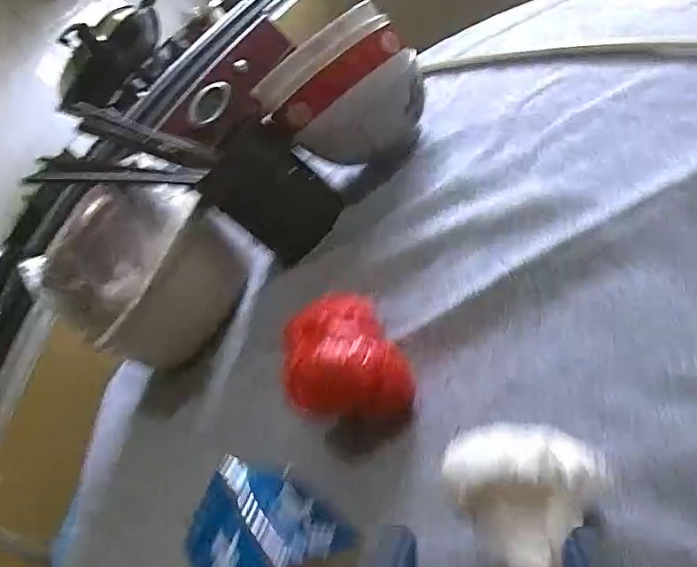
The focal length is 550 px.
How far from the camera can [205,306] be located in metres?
0.429

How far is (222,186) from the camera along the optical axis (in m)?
0.393

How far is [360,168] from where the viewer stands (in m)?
0.448

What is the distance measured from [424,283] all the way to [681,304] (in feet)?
0.456

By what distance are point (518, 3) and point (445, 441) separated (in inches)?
50.79

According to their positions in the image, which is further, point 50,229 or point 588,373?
point 50,229

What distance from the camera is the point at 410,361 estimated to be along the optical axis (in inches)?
10.18

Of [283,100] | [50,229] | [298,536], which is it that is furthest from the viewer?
[50,229]

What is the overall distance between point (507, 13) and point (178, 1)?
1514 millimetres

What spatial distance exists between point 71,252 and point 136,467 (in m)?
0.183

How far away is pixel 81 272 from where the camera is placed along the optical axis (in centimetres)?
39.4

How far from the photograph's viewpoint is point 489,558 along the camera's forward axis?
167 mm

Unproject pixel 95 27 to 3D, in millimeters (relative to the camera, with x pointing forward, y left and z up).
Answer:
(1024, 587, 584)

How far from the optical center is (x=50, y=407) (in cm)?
60.2

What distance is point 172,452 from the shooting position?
15.36 inches

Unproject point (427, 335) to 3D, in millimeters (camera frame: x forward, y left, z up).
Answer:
(261, -38, -25)

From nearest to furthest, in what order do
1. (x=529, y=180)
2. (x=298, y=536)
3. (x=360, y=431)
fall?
(x=298, y=536) < (x=360, y=431) < (x=529, y=180)

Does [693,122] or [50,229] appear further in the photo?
[50,229]

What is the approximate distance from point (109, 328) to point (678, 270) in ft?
1.277

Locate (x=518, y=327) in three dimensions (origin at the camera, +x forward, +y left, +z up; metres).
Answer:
(0.224, -0.072, -0.018)

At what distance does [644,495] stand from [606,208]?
0.139m

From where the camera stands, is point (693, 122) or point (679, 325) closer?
point (679, 325)

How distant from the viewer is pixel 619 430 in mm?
163
